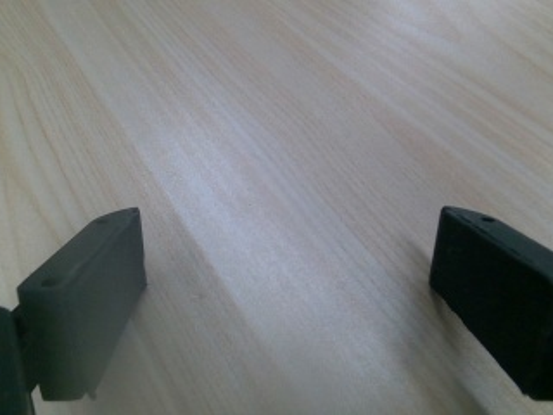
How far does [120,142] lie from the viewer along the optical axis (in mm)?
124

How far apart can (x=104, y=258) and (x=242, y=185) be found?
0.056 metres

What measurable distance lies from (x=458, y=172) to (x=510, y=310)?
64mm

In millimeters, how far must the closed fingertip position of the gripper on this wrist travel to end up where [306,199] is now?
12

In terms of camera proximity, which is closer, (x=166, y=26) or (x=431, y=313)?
(x=431, y=313)

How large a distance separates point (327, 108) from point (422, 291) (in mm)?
69

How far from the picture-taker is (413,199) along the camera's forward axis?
119 millimetres

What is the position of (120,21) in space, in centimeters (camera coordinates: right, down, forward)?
(-6.6, -7.8, 15.3)

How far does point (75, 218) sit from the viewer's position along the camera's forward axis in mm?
110

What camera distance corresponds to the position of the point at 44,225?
0.355ft

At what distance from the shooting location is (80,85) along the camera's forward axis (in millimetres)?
135

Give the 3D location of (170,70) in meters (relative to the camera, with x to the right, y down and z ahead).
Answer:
(-0.041, -0.052, 0.141)

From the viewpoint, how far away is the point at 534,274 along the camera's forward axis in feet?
0.215

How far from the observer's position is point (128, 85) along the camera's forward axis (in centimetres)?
13.6

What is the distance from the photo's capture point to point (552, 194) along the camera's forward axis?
12.2 cm

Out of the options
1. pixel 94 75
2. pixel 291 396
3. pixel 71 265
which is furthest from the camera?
pixel 94 75

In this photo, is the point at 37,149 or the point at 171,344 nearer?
the point at 171,344

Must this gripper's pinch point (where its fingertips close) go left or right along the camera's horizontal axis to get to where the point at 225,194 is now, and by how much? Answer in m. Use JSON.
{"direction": "left", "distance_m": 0.018}

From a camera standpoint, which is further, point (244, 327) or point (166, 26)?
point (166, 26)

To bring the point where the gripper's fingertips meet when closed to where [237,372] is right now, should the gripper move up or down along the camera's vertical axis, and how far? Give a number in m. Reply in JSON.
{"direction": "down", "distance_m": 0.034}

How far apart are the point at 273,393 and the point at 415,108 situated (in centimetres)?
10.6

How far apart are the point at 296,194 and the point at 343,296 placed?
3.4 cm

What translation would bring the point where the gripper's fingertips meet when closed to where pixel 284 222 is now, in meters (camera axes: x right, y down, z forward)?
(0.000, -0.002, 0.000)

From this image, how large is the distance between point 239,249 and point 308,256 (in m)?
0.020

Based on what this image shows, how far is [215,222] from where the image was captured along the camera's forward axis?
0.366 feet

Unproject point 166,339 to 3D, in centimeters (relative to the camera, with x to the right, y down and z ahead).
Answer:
(-2.8, 3.4, 9.5)

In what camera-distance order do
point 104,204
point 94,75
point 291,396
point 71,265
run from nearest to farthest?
1. point 71,265
2. point 291,396
3. point 104,204
4. point 94,75
